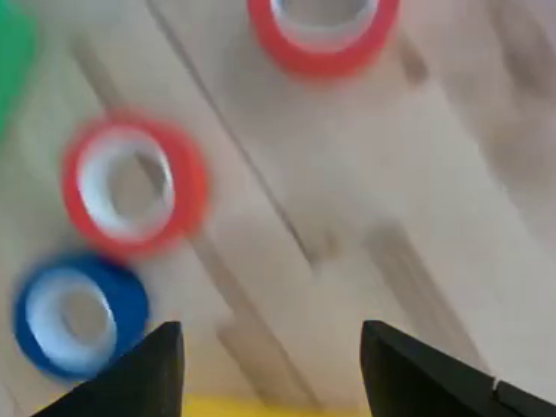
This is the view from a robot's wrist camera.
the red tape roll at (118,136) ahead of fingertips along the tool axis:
4.8 inches
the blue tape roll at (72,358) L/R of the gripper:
left
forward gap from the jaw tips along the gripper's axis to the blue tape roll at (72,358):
4.1 inches
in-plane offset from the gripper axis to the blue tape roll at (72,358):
3.5 inches left and 2.5 inches down
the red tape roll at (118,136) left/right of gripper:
left
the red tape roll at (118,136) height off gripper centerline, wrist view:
1.4 inches up
